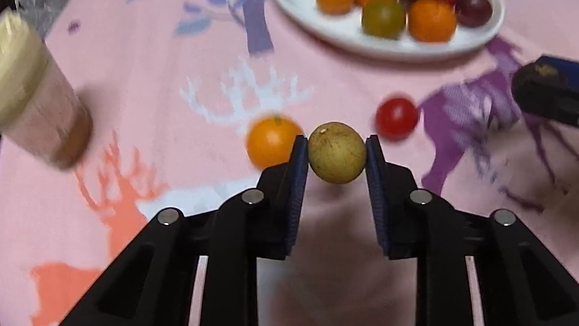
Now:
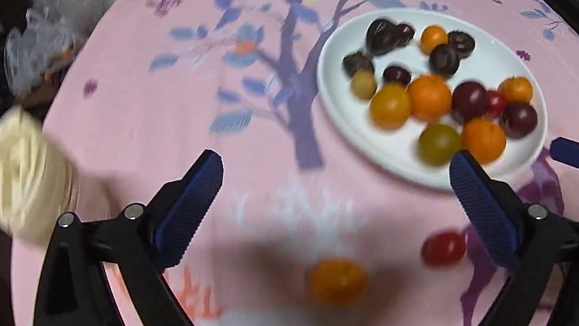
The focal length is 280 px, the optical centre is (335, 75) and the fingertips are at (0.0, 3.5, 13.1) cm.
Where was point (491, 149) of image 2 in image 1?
[438, 25]
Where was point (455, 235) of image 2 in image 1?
[405, 101]
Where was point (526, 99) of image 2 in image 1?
out of view
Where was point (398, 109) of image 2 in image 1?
out of view
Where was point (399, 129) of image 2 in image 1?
[347, 15]
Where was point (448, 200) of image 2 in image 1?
[400, 75]
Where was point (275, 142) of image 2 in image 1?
[231, 36]
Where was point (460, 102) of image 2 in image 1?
out of view
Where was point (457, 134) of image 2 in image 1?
[402, 14]
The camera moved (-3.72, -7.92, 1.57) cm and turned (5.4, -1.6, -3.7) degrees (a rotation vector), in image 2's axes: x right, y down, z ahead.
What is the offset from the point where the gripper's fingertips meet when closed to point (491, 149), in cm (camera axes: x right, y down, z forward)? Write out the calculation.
Same point in image 1: (438, 25)
Lens distortion: too large to triangulate
Estimated depth ~ 20.6 cm
Right of the camera ~ 13.3 cm
Down from the camera ~ 6.3 cm
From the fingertips = (right, down, depth) - fingertips = (13.3, 6.3, 20.6) - (0.0, 3.5, 13.1) = (13.3, 2.8, 7.5) cm
Between the fingers? no
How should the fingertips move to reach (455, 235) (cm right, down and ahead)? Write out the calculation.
Same point in image 1: (405, 101)
Lens distortion: too large to triangulate
Estimated depth ~ 16.3 cm
Right of the camera ~ 8.6 cm
Down from the camera ~ 11.4 cm
From the fingertips = (right, down, depth) - fingertips = (8.6, 11.4, 16.3) - (0.0, 3.5, 13.1) = (8.6, 7.9, 3.2) cm
Between the fingers? no
